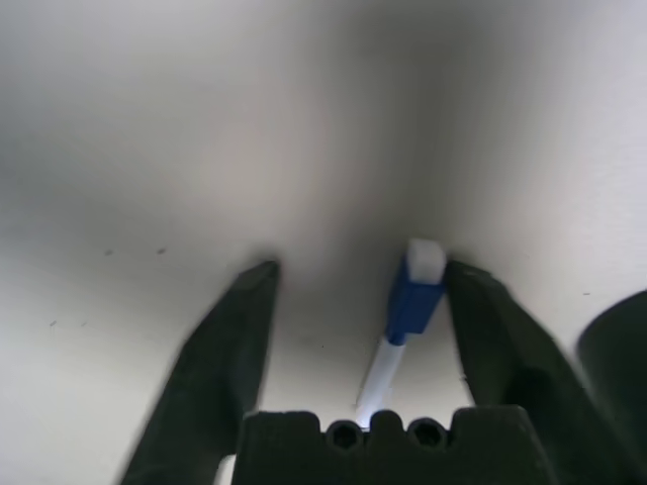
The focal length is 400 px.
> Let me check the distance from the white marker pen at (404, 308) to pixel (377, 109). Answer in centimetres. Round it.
6 centimetres
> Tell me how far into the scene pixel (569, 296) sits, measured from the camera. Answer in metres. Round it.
0.12 metres
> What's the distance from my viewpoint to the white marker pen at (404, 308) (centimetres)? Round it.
11 centimetres
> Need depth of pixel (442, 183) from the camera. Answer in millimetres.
95 millimetres
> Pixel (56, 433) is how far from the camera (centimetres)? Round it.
20 centimetres
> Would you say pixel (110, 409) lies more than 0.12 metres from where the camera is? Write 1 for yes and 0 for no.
1
